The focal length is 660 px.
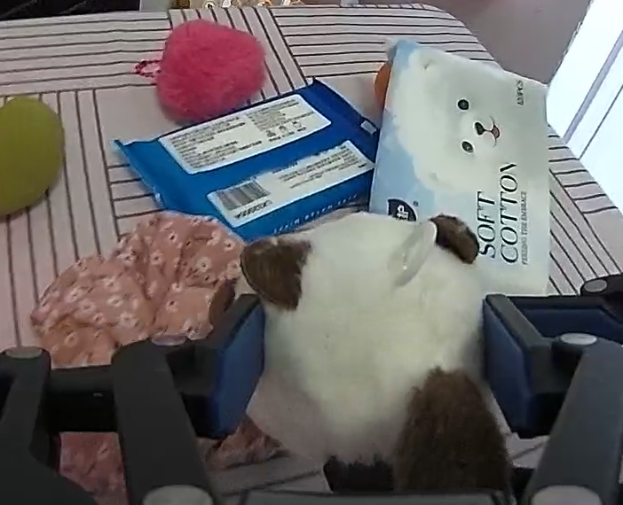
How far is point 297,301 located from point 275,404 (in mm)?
25

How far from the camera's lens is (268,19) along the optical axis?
1.400ft

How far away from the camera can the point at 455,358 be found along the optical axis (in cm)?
13.8

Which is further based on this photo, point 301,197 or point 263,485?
point 301,197

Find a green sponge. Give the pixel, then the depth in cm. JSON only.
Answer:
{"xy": [19, 167], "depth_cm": 27.2}

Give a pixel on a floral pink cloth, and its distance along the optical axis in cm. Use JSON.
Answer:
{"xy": [138, 286], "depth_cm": 24.7}

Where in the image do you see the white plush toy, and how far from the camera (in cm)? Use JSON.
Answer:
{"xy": [374, 322], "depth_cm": 14.2}

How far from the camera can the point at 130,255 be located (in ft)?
0.843

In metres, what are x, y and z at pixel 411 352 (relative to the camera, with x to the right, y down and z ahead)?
(0.021, 0.021, 0.138)

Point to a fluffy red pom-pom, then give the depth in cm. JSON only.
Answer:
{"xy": [211, 69], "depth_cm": 33.3}

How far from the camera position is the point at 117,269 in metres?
0.243

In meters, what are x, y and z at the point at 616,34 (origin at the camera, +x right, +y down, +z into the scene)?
(0.425, -0.298, 0.820)

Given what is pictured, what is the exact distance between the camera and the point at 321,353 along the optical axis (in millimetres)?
144

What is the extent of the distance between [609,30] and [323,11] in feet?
1.831

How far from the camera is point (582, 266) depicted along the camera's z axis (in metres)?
0.343

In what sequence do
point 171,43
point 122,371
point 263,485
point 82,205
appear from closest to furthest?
1. point 122,371
2. point 263,485
3. point 82,205
4. point 171,43

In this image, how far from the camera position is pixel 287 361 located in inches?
5.85

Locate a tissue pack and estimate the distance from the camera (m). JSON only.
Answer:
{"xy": [467, 153], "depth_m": 0.325}

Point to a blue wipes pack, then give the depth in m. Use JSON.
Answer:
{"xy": [254, 167], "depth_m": 0.321}

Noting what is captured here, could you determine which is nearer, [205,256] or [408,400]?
[408,400]

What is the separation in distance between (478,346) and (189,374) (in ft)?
0.214

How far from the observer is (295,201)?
0.312 m

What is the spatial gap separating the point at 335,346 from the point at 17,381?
0.072m
